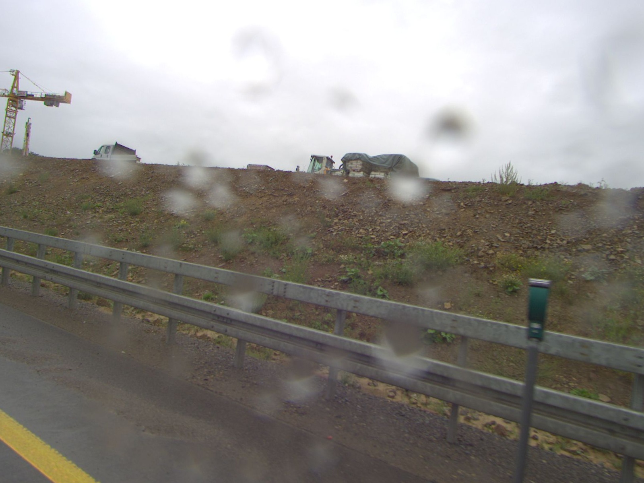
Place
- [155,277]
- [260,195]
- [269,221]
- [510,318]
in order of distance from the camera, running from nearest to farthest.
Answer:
[510,318] → [155,277] → [269,221] → [260,195]

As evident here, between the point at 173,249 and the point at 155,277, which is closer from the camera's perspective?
the point at 155,277

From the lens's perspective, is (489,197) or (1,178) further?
(1,178)

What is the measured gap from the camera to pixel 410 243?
35.2 feet

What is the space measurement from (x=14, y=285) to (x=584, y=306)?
1153 centimetres

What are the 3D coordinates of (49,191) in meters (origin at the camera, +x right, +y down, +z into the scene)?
(-14.45, -2.54, 21.18)

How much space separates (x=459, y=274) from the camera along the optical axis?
927 centimetres

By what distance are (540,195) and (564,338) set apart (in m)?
10.1

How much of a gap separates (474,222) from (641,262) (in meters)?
3.89

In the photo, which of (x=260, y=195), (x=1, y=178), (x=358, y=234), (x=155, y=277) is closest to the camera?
(x=155, y=277)

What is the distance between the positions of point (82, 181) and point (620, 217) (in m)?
24.1

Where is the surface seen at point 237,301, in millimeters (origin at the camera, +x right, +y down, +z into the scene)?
(-1949, 1322, 9109)

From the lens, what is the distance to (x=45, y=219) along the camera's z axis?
1730cm

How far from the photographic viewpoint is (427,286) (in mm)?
8890

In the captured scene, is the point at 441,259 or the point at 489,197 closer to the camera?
the point at 441,259

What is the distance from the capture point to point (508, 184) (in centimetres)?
1264

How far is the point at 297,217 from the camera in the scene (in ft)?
45.8

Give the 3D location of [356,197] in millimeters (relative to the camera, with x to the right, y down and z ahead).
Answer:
(1237, -1494, 14247)

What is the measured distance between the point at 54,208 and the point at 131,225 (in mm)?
6034

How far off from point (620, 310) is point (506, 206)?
6.02m

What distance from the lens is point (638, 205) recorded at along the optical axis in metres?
10.6

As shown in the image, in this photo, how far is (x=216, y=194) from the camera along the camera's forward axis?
17216 mm

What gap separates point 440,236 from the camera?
1097 cm
